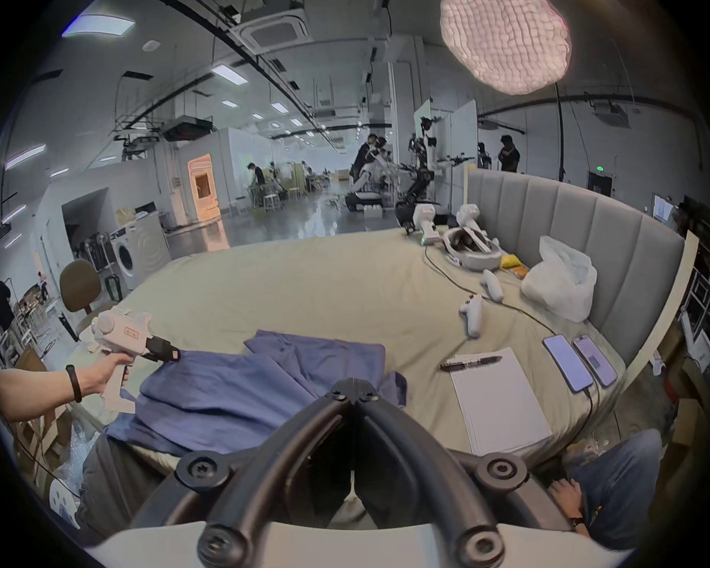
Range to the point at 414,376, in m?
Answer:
The point at 414,376 is at a depth of 0.361 m.
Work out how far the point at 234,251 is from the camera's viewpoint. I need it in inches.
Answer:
The point at 234,251 lies at roughly 42.6 in from the camera.
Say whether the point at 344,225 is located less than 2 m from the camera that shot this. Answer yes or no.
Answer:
No.
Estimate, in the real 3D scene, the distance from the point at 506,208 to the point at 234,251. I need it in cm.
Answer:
The point at 234,251 lies at a distance from the point at 506,208 of about 135.7 cm.
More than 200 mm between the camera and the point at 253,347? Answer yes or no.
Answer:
Yes.
